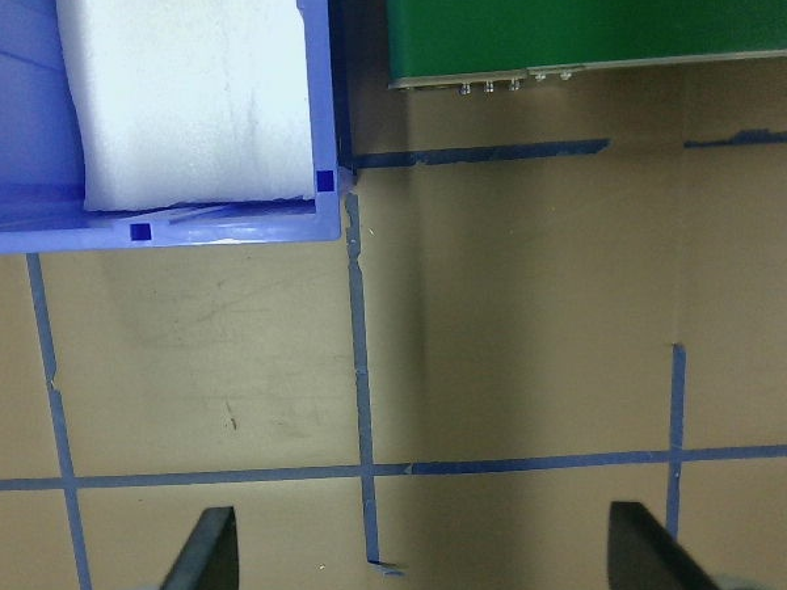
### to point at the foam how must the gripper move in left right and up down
left by 13.3 cm, then up by 17.8 cm

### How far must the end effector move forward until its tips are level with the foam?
25.6 cm

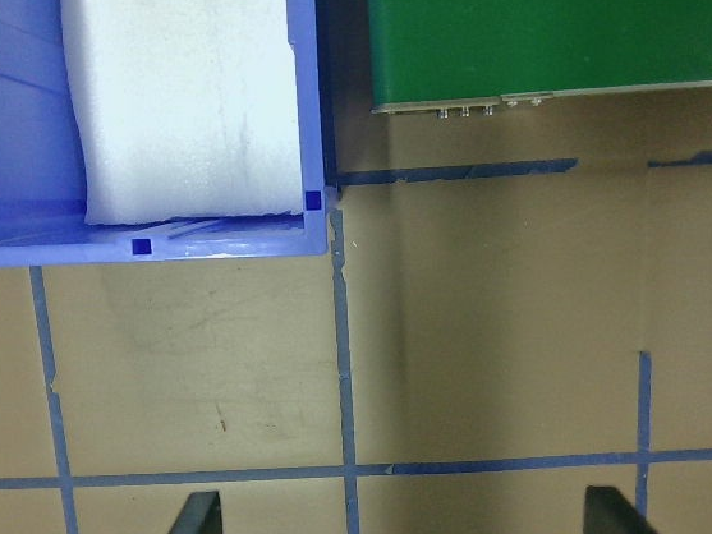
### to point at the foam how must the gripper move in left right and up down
left by 13.1 cm, then up by 18.4 cm

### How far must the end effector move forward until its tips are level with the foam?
27.1 cm

